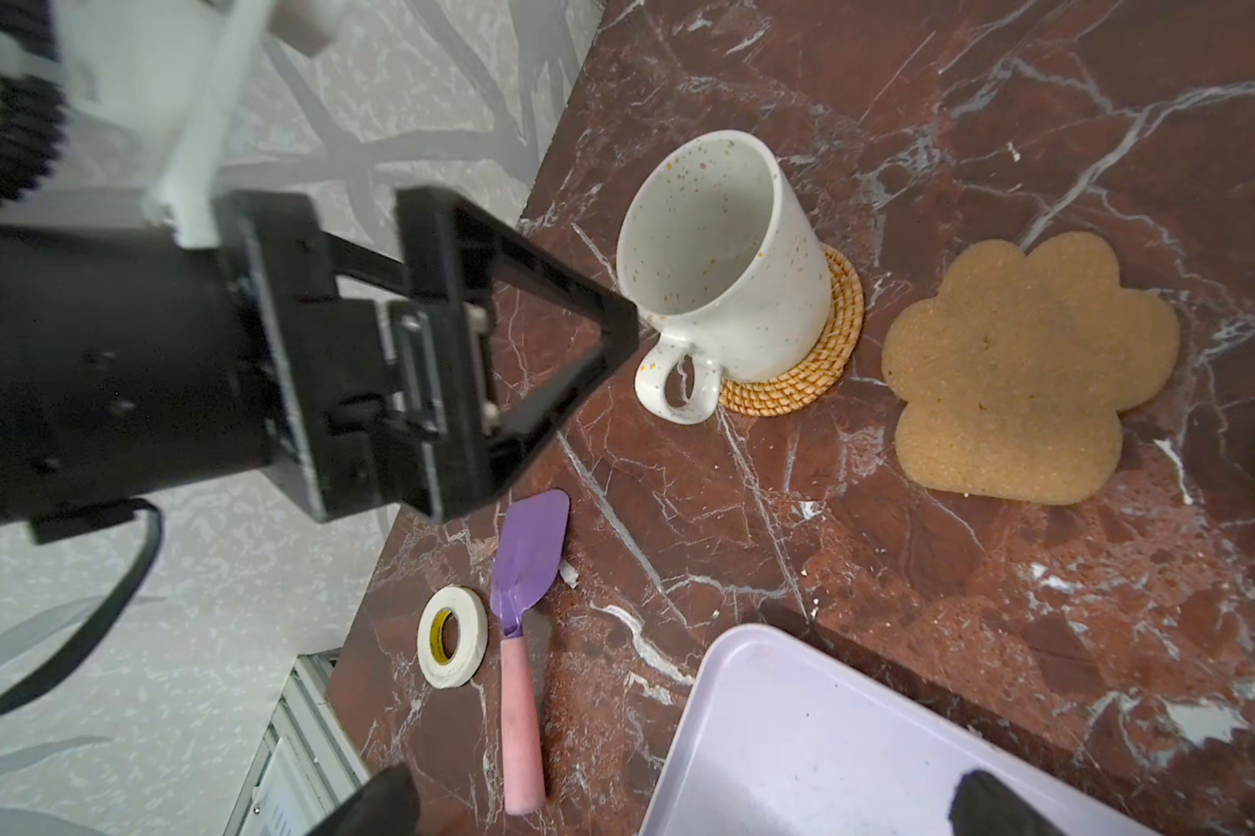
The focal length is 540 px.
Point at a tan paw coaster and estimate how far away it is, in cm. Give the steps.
Location: (1035, 348)
Edges: (1011, 498), (1044, 242)
Apparent span = sqrt((1044 - 1011)^2 + (498 - 242)^2) = 258 px
Real span: about 11.7 cm
Distance = focal length * real span / apparent span = 540 * 11.7 / 258 = 24.5 cm
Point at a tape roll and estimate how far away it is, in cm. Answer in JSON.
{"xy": [448, 672], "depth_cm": 42.0}
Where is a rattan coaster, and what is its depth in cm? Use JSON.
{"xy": [768, 398], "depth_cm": 32.2}
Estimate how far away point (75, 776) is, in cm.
46.1
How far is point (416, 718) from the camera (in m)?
0.445
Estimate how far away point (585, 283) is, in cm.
15.5
